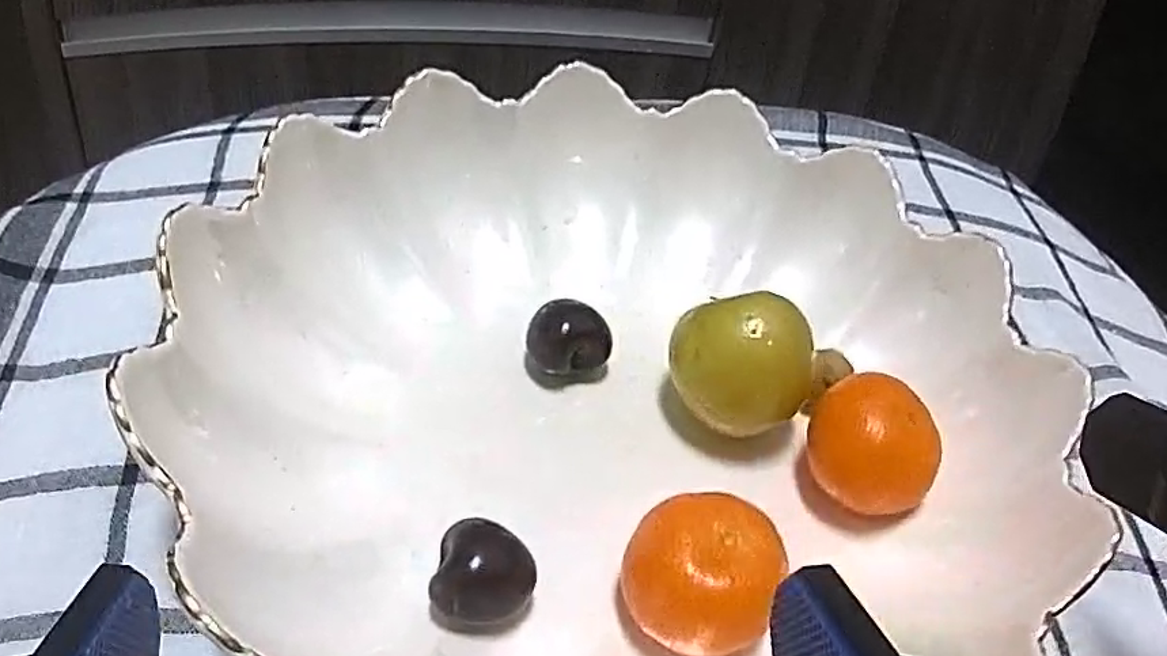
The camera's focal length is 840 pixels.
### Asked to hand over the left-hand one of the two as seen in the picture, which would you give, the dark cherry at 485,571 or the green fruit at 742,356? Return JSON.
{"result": "the dark cherry"}

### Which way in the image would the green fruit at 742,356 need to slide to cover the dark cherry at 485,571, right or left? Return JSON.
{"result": "left"}

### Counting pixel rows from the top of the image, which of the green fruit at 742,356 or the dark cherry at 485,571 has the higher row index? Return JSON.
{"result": "the dark cherry"}

